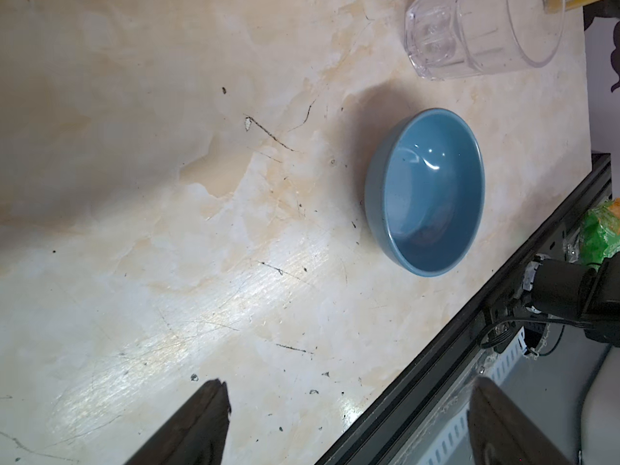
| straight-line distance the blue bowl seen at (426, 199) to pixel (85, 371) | 25 centimetres |
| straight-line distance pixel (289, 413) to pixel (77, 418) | 12 centimetres |
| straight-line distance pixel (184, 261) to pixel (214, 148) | 6 centimetres |
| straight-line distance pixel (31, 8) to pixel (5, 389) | 16 centimetres |
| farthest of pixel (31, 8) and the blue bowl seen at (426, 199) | The blue bowl seen at (426, 199) |
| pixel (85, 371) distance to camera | 18 centimetres |
